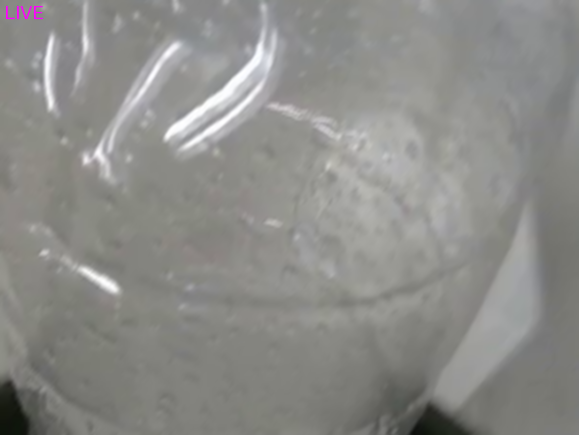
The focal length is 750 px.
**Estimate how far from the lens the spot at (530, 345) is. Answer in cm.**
44.8 cm from the camera.

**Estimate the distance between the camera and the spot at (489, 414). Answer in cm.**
Looks like 45.4 cm.

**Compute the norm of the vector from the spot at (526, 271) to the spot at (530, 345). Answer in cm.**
4.4 cm

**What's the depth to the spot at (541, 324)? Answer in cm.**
Close to 44.6 cm.

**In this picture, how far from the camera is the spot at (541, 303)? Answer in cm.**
Close to 44.6 cm.

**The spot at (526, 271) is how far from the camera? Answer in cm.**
Its depth is about 44.8 cm.

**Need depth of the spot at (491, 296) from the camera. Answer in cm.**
The depth is 45.3 cm.

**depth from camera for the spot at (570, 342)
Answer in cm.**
About 44.2 cm.

